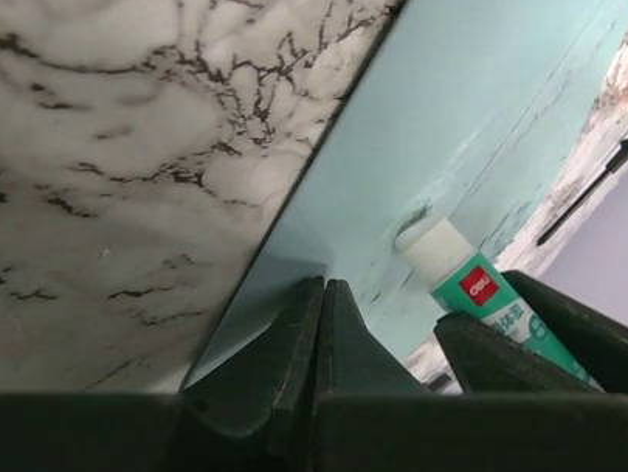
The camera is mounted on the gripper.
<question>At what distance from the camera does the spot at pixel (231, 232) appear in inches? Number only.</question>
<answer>4.2</answer>
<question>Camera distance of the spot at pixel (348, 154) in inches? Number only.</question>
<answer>4.7</answer>
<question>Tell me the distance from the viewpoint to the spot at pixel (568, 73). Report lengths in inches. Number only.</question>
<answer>7.9</answer>
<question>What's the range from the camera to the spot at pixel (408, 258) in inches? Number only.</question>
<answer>7.0</answer>
